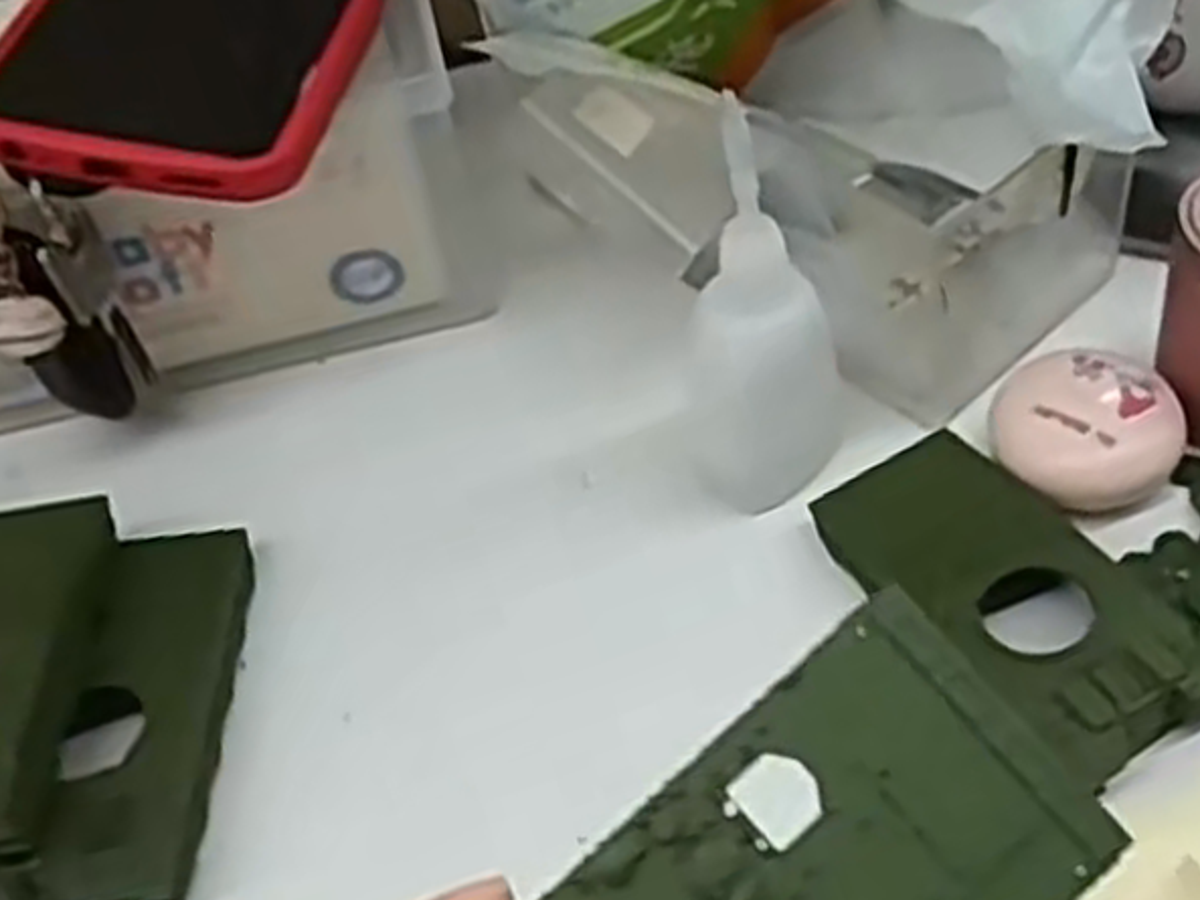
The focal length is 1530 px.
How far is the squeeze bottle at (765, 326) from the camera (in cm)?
37.5
